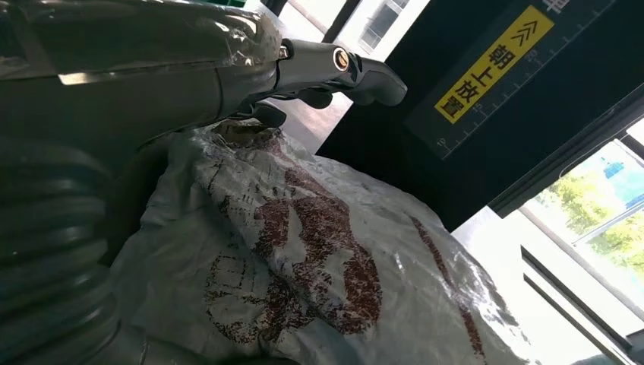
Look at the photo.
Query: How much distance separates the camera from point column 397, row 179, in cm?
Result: 29.3
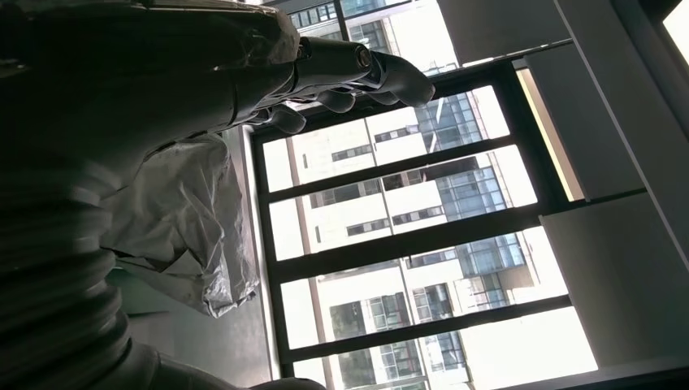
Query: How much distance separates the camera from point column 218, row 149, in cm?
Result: 31.8
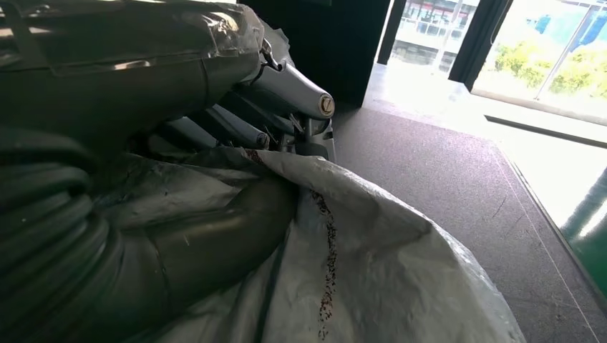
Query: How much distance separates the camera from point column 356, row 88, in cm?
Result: 30.3
